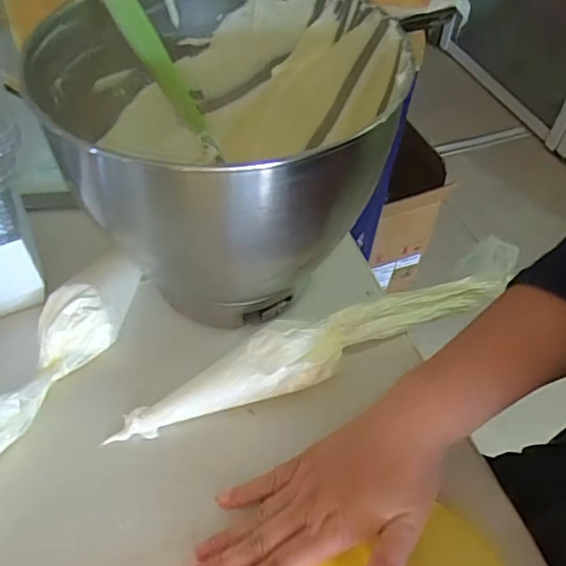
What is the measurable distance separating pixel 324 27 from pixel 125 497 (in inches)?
15.16

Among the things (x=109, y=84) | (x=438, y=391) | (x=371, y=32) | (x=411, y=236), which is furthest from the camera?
(x=411, y=236)

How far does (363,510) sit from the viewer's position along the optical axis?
33.8 centimetres

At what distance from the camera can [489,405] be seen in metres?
0.362

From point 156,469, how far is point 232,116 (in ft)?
1.004

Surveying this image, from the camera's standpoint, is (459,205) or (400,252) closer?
(400,252)

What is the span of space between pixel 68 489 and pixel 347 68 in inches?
15.32

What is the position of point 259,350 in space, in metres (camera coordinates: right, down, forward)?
(-0.018, 0.050, 0.420)

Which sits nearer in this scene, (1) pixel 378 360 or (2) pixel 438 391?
(2) pixel 438 391

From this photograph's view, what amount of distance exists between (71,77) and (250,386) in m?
0.265

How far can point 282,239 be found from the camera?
13.84 inches

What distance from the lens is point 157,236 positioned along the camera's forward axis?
34.1cm

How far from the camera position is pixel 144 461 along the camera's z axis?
0.413m

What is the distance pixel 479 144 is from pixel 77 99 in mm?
2044

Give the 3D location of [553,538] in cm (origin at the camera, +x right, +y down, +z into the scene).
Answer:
(19.2, 18.1, 40.1)

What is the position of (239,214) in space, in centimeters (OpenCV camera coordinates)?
(-2.5, -3.9, 31.7)

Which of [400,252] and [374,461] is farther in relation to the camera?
[400,252]

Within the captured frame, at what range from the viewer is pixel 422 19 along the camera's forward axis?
0.755m

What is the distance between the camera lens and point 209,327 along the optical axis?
0.478 metres

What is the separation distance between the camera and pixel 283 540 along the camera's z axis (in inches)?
13.80

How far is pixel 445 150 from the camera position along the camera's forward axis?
2.174m

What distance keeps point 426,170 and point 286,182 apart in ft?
3.214

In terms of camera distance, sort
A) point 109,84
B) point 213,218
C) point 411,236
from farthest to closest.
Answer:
point 411,236, point 109,84, point 213,218
